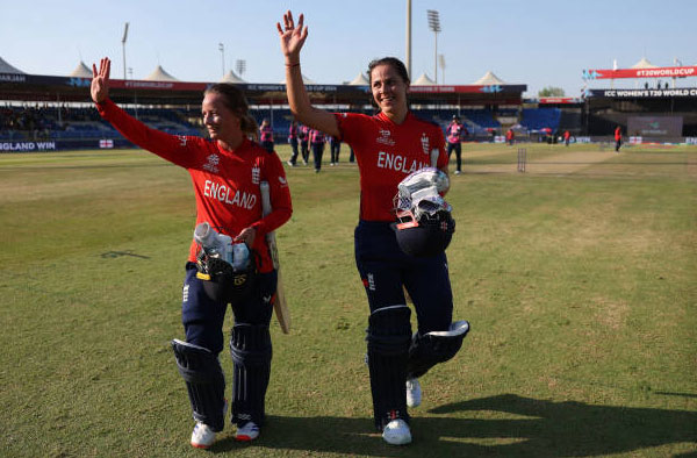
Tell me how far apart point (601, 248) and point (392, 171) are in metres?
5.63

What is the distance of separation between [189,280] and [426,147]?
1.62 metres

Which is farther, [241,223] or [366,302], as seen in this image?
[366,302]

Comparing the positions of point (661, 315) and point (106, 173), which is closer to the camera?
point (661, 315)

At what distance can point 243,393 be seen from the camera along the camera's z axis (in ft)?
10.5

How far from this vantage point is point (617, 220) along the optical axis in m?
9.86

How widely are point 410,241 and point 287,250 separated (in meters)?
4.94

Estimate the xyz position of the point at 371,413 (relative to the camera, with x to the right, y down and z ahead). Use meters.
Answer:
(0.14, 1.15, 3.40)

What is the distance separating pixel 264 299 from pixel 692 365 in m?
3.14

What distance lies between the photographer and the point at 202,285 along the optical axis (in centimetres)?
303

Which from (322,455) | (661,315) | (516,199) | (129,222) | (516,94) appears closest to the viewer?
(322,455)

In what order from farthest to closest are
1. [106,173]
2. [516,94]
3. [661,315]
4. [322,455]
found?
[516,94], [106,173], [661,315], [322,455]

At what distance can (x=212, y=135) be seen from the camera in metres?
3.13

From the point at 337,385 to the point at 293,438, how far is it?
0.68 meters

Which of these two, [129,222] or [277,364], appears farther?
[129,222]

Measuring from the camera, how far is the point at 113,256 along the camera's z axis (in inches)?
287

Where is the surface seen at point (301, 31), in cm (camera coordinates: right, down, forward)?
(-25, -104, 288)

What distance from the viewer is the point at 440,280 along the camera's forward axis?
318 centimetres

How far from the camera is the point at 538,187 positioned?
14.7 m

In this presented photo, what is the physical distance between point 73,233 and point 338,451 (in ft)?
24.5

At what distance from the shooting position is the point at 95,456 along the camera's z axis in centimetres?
287

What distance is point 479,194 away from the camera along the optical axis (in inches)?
527

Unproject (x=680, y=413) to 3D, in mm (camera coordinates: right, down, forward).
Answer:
(2010, 1116, 3299)
